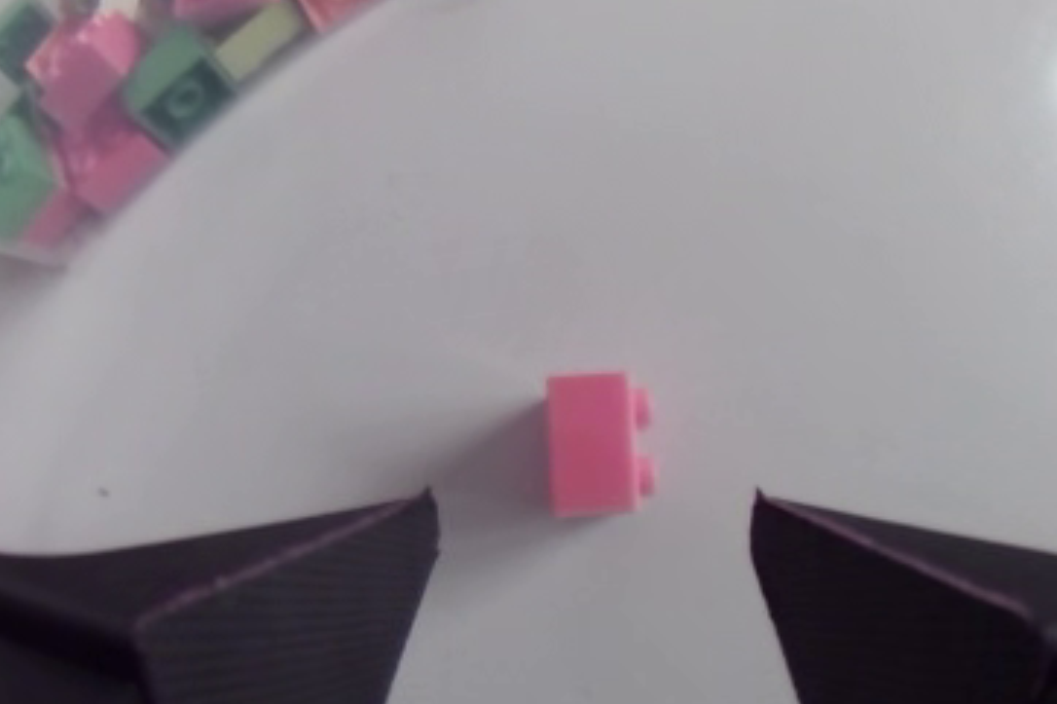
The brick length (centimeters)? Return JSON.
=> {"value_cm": 3.2}
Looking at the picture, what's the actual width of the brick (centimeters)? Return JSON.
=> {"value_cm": 2.1}
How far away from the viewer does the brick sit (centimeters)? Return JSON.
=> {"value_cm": 14.5}
